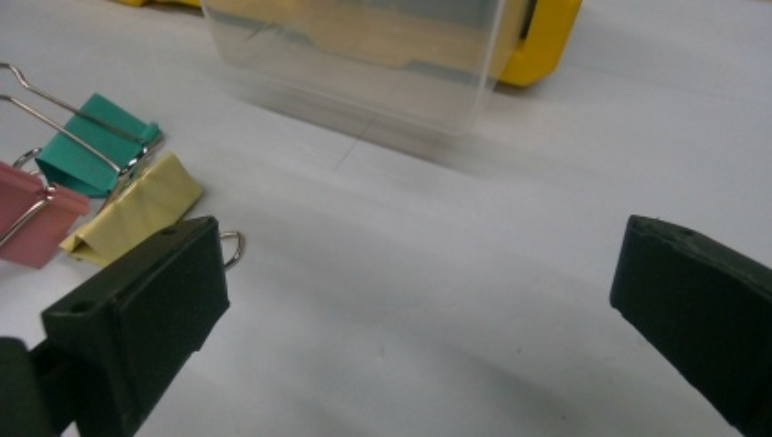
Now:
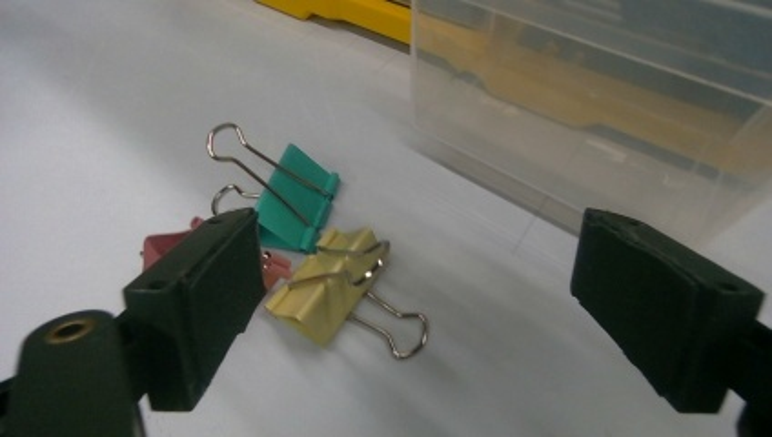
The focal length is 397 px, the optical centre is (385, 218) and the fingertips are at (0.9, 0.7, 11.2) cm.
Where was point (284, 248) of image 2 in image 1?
[89, 190]
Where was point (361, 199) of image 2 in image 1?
[183, 146]
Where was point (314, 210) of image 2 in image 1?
[125, 155]
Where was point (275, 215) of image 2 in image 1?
[74, 159]
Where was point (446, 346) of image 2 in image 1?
[263, 256]
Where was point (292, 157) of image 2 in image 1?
[97, 106]
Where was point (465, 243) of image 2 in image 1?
[287, 168]
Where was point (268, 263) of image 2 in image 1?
[53, 194]
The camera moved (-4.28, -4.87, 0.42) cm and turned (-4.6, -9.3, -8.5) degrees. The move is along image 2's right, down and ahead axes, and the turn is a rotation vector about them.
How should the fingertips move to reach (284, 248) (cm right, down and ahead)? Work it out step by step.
In image 1: (89, 190)
Lens distortion: small
With the camera's turn undone = (89, 190) rotated by (4.6, 9.3, 8.5) degrees = (185, 127)
Disparity in y = 127 − 248 = -121 px
Pixels from centre = 127 − 218 = -91 px
Depth = (focal length × move down − pixels from centre × move ahead) / disparity = (397 × (-4.87) − (-91) × 0.42) / (-121) = (-1933.39 − (-38.22)) / (-121) = -1895.17 / (-121) = 15.7 cm
Right of the camera = (x − centre x) × depth / focal length = (284 − 385) × 15.7 / 397 = -4.0 cm
Down from the camera = (y − centre y) × depth / focal length = (248 − 218) × 15.7 / 397 = 1.2 cm
From the fingertips = (right, down, depth) − fingertips = (-4.0, 1.2, 15.7) − (0.9, 0.7, 11.2) = (-4.9, 0.5, 4.5) cm
Between the fingers? no
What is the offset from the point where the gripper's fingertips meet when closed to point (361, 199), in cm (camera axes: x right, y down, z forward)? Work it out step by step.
In image 1: (183, 146)
Lens distortion: small
With the camera's turn undone = (183, 146) rotated by (4.6, 9.3, 8.5) degrees = (269, 95)
Disparity in y = 95 − 199 = -104 px
Pixels from centre = 95 − 218 = -123 px
Depth = (focal length × move down − pixels from centre × move ahead) / disparity = (397 × (-4.87) − (-123) × 0.42) / (-104) = (-1933.39 − (-51.66)) / (-104) = -1881.73 / (-104) = 18.1 cm
Right of the camera = (x − centre x) × depth / focal length = (361 − 385) × 18.1 / 397 = -1.1 cm
Down from the camera = (y − centre y) × depth / focal length = (199 − 218) × 18.1 / 397 = -0.9 cm
From the fingertips = (right, down, depth) − fingertips = (-1.1, -0.9, 18.1) − (0.9, 0.7, 11.2) = (-2.0, -1.6, 6.9) cm
Between the fingers? no
